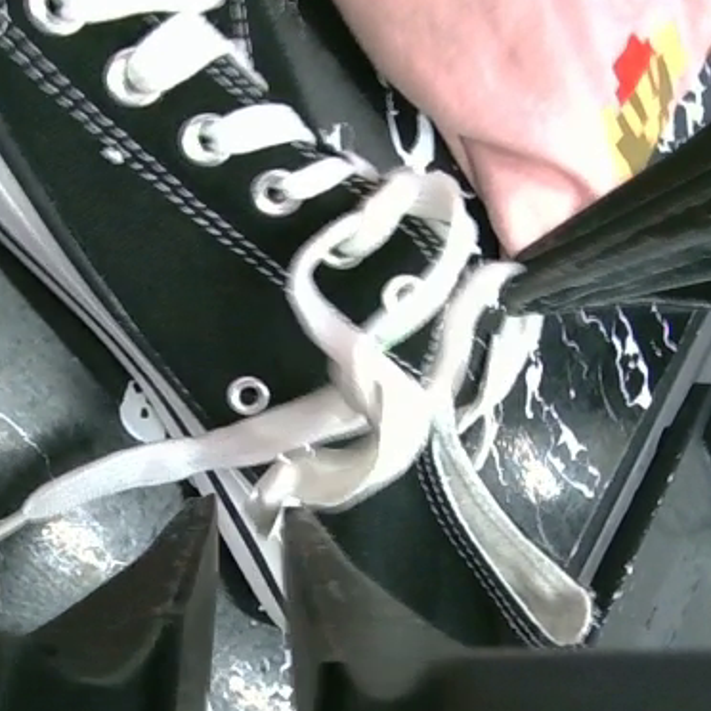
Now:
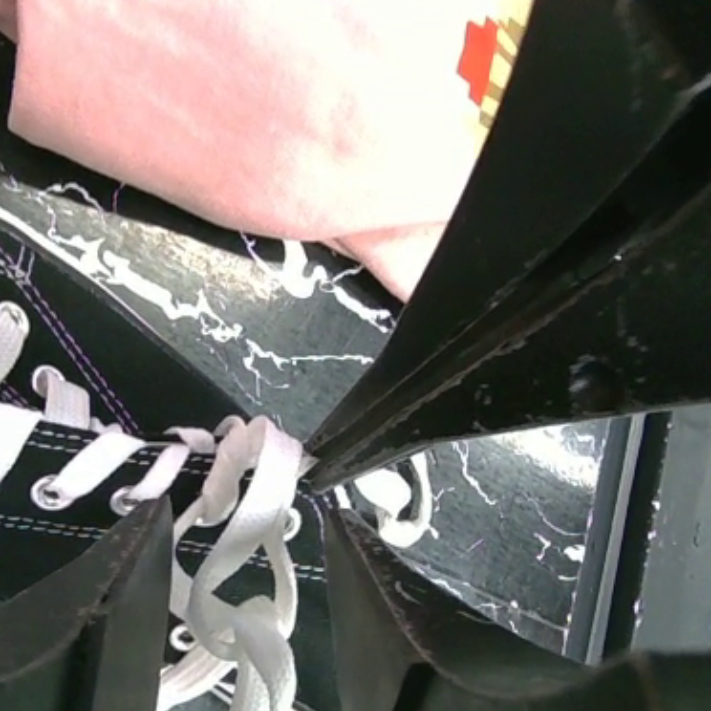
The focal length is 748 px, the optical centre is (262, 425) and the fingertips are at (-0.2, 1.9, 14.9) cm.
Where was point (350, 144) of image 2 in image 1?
[521, 57]
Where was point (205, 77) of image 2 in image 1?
out of view
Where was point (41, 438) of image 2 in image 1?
[220, 73]
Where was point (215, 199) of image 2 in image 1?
[393, 35]
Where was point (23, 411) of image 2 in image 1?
[215, 34]
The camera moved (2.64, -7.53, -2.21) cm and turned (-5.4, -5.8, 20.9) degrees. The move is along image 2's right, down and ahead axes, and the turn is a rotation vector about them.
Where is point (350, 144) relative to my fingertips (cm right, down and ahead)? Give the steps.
In image 1: (521, 57)
Lens distortion: small
Without the rotation = (521, 57) rotated by (5.4, 5.8, -20.9) degrees = (447, -139)
Parallax in y = -139 − 144 = -283 px
Pixels from centre = -139 − 425 = -564 px
Depth = (focal length × move down − pixels from centre × move ahead) ÷ parallax = (748 × (-7.53) − (-564) × (-2.21)) ÷ (-283) = (-5632.44 − 1246.44) ÷ (-283) = -6878.88 ÷ (-283) = 24.3 cm
Right of the camera = (x − centre x) × depth ÷ focal length = (350 − 262) × 24.3 ÷ 748 = 2.9 cm
Down from the camera = (y − centre y) × depth ÷ focal length = (144 − 425) × 24.3 ÷ 748 = -9.1 cm
From the fingertips = (right, down, depth) − fingertips = (2.9, -9.1, 24.3) − (-0.2, 1.9, 14.9) = (3.1, -11.0, 9.4) cm
Is that point where the fingertips would close? no
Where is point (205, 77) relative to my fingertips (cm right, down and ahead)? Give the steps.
In image 1: out of view, so can't triangulate
Estimated depth ≈ 21.2 cm
Right of the camera = (x − centre x) × depth ÷ focal length = (205 − 262) × 21.2 ÷ 748 = -1.6 cm
Down from the camera = (y − centre y) × depth ÷ focal length = (77 − 425) × 21.2 ÷ 748 = -9.9 cm
From the fingertips = (right, down, depth) − fingertips = (-1.6, -9.9, 21.2) − (-0.2, 1.9, 14.9) = (-1.4, -11.8, 6.3) cm
Is that point where the fingertips would close? no
